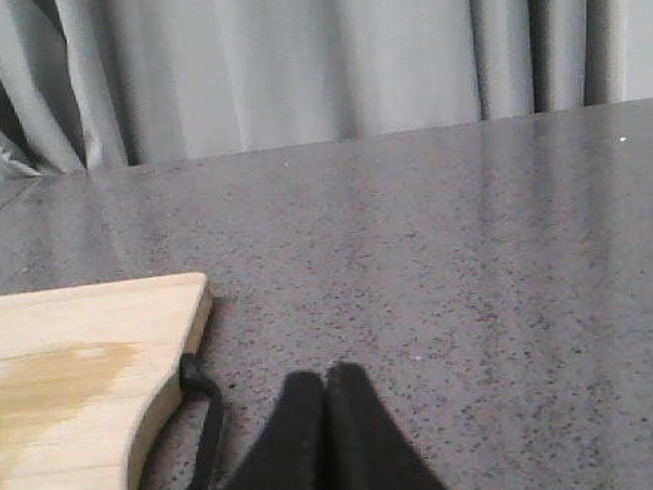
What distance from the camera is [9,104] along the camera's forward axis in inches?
27.28

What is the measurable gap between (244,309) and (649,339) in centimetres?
19.7

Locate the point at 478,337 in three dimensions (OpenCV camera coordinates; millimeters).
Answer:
(69, 42, 330)

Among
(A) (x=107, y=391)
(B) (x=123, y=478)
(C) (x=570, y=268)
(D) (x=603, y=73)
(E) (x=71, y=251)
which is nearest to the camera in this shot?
(B) (x=123, y=478)

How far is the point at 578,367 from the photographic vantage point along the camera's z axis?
0.299 meters

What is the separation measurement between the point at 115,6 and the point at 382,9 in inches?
9.87

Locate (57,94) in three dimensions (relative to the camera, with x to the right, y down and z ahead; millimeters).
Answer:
(-254, -142, 688)

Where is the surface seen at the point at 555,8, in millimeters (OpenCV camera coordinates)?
(214, -221, 674)

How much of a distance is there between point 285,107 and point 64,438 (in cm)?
47.4

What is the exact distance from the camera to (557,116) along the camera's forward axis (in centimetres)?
67.3

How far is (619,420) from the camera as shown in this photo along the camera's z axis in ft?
0.870

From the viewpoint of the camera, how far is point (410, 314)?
1.177ft

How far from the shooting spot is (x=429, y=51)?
67.6 centimetres

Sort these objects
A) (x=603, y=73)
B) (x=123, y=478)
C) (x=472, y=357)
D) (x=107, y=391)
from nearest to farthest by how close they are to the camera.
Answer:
(x=123, y=478) → (x=107, y=391) → (x=472, y=357) → (x=603, y=73)

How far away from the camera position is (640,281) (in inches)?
14.20

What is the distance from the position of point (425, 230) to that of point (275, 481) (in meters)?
0.383

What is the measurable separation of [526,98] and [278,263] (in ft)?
1.236

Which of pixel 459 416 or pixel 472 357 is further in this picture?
pixel 472 357

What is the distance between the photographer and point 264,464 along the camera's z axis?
0.086 meters

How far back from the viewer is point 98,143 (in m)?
0.695

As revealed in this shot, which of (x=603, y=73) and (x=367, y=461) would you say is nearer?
(x=367, y=461)

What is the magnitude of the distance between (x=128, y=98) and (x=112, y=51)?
47 millimetres

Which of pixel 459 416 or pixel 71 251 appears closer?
pixel 459 416
